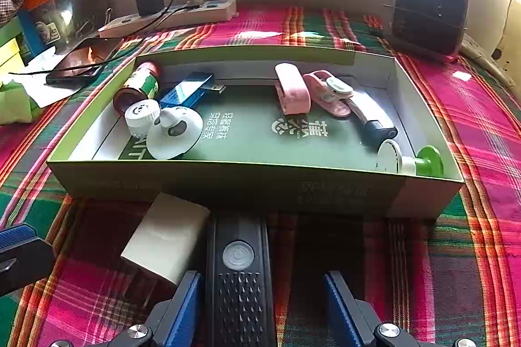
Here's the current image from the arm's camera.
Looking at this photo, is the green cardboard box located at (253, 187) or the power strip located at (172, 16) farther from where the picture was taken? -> the power strip
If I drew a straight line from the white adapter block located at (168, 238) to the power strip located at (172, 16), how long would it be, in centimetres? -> about 42.2 cm
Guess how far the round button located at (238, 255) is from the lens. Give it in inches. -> about 4.4 in
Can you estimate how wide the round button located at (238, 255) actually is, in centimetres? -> about 1.3 cm
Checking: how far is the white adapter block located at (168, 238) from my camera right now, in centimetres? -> about 12.0 cm
